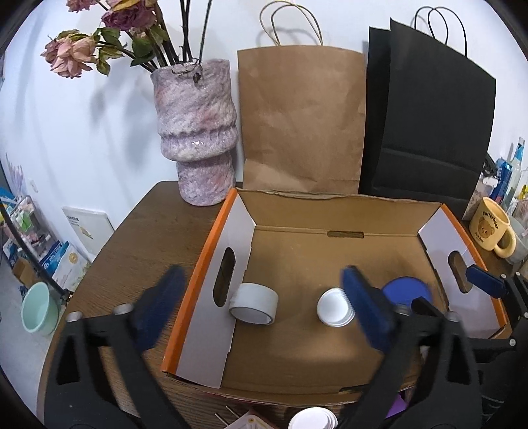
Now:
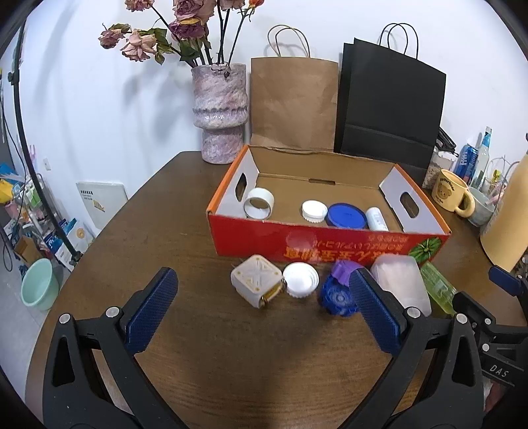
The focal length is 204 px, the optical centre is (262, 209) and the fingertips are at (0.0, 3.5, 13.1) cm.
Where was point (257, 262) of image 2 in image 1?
[251, 424]
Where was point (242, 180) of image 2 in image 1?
[225, 263]
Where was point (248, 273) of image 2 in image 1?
out of view
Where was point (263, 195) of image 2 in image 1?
[256, 299]
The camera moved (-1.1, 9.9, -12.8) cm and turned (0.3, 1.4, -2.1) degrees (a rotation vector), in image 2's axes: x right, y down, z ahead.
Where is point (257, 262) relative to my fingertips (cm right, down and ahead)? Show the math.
Match in image 1: (251, 424)
Lens distortion: too large to triangulate
Depth by eye ~ 20.8 cm
Right of the camera ~ -0.5 cm
Down from the camera ~ 5.6 cm
From the fingertips = (right, down, depth) - fingertips = (-0.5, 5.6, 20.8) - (0.0, 3.5, 13.1) = (-0.5, 2.1, 7.7) cm
Between the fingers? no
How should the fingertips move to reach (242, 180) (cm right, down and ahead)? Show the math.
Match in image 1: (225, 263)
Lens distortion: small
With the camera's turn undone = (225, 263) rotated by (-0.3, -1.4, 2.1) degrees = (218, 263)
Shift in y = 263 - 180 = 83 px
Pixels from centre = 263 - 209 = 54 px
Depth = (focal length * move down - pixels from centre * move ahead) / shift = (204 * 9.9 - 54 * (-12.8)) / 83 = (2019.6 - (-691.2)) / 83 = 2710.8 / 83 = 32.7 cm
Right of the camera = (x - centre x) * depth / focal length = (242 - 262) * 32.7 / 204 = -3.2 cm
Down from the camera = (y - centre y) * depth / focal length = (180 - 209) * 32.7 / 204 = -4.6 cm
From the fingertips = (right, down, depth) - fingertips = (-3.2, -4.6, 32.7) - (0.0, 3.5, 13.1) = (-3.2, -8.1, 19.6) cm
Between the fingers? no
